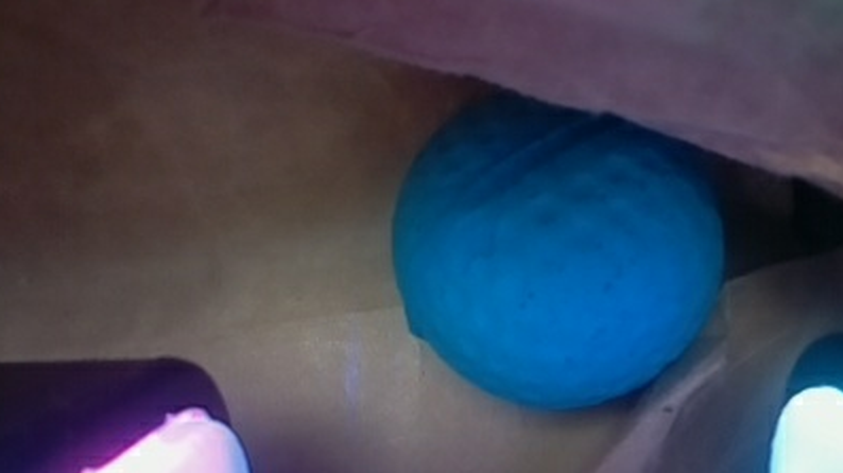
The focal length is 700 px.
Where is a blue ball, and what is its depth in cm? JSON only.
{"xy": [559, 230], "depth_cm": 7.4}
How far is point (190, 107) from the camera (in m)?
0.095
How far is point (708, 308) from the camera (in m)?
0.083
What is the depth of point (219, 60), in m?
0.092
